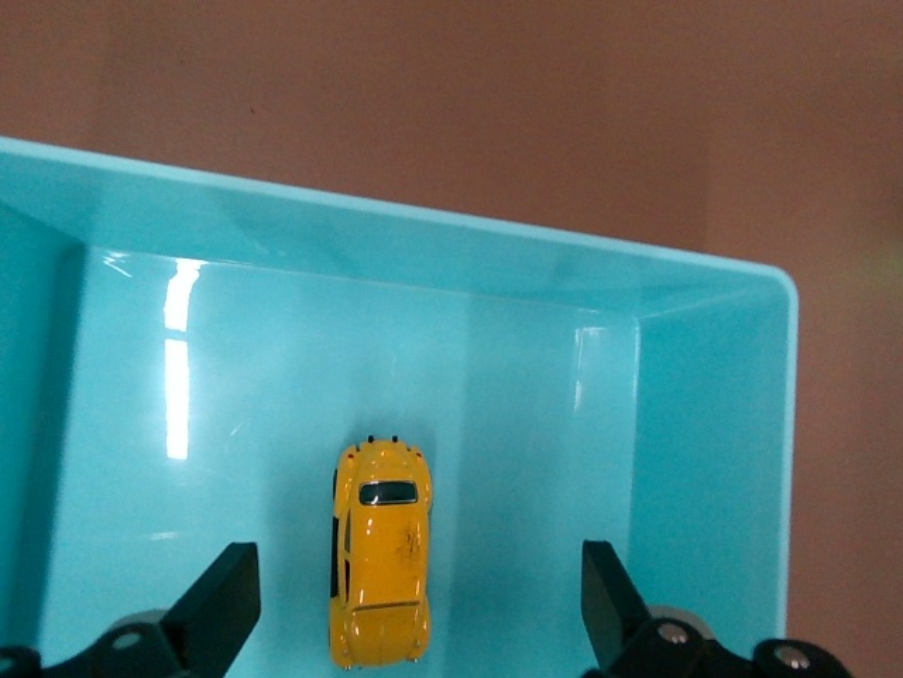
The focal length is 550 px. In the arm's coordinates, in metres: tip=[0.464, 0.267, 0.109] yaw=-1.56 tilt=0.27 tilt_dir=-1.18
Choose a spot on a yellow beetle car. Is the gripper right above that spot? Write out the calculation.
Yellow beetle car: pixel (381, 480)
Spot straight below the gripper: (388, 488)
Offset right in the image ≈ -0.003 m
Offset up in the image ≈ 0.003 m
Image right, in the arm's axes = (cos(yaw), sin(yaw)) = (cos(-1.56), sin(-1.56)) = (0.011, -1.000)
Image up, in the arm's axes = (-sin(yaw), cos(yaw)) = (1.000, 0.011)
Move = offset right · image right + offset up · image up = -0.003 · (0.011, -1.000) + 0.003 · (1.000, 0.011) = (0.003, 0.003) m
New position = tip + move = (0.464, 0.267) + (0.003, 0.003) = (0.467, 0.270) m
Distance to move = √(0.003² + 0.003²) = 0.004 m
Lined up (within 0.02 m)? 0.004 < 0.02, so yes
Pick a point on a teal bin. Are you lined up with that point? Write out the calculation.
Teal bin: pixel (208, 331)
Spot straight below the gripper: (388, 488)
Offset right in the image ≈ -0.080 m
Offset up in the image ≈ 0.072 m
Image right, in the arm's axes = (cos(yaw), sin(yaw)) = (cos(-1.56), sin(-1.56)) = (0.011, -1.000)
Image up, in the arm's axes = (-sin(yaw), cos(yaw)) = (1.000, 0.011)
Move = offset right · image right + offset up · image up = -0.080 · (0.011, -1.000) + 0.072 · (1.000, 0.011) = (0.071, 0.081) m
New position = tip + move = (0.464, 0.267) + (0.071, 0.081) = (0.535, 0.348) m
Distance to move = √(0.071² + 0.081²) = 0.108 m
Lined up (within 0.02 m)? 0.108 ≥ 0.02, so no
